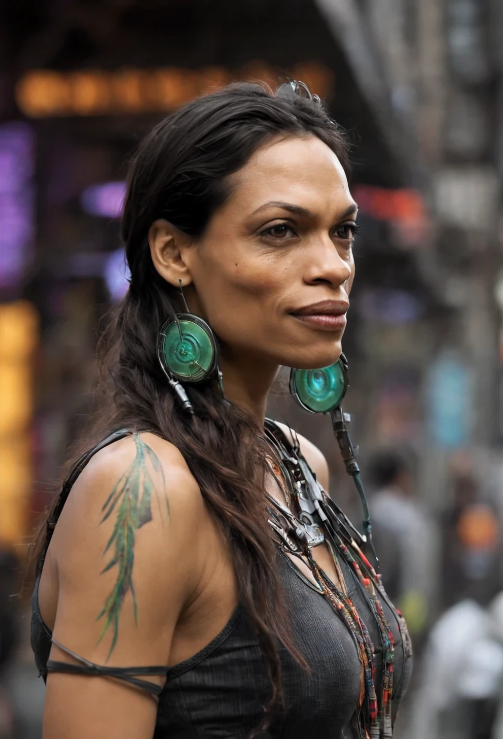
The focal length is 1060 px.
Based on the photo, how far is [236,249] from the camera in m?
2.20

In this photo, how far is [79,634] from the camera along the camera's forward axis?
1887 millimetres

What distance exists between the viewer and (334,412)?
2.71m

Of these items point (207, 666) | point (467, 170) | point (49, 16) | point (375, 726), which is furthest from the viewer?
point (467, 170)

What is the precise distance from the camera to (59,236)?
962cm

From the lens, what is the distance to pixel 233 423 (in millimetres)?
2250

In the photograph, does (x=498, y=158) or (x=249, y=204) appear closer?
(x=249, y=204)

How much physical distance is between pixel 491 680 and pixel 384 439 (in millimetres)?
11322

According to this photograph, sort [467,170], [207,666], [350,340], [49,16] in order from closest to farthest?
[207,666]
[49,16]
[350,340]
[467,170]

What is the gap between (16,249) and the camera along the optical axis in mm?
9234

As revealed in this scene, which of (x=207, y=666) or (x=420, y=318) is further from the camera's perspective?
(x=420, y=318)

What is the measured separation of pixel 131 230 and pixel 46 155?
7.59 metres

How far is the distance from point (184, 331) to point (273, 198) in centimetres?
33

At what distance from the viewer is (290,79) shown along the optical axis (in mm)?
2551

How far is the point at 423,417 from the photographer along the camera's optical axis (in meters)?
24.2

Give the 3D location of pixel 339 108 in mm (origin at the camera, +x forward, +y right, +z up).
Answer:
(10047, 830, 2462)

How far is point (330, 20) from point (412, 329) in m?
16.0

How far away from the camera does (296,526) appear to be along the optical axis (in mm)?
2312

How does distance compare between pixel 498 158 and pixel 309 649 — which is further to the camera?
pixel 498 158

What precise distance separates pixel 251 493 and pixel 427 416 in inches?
924

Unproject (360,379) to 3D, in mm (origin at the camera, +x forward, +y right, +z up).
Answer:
(18453, 1894, -180)

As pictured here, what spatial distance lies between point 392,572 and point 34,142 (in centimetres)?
483

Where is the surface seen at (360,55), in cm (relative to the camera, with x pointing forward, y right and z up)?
(926, 95, 273)
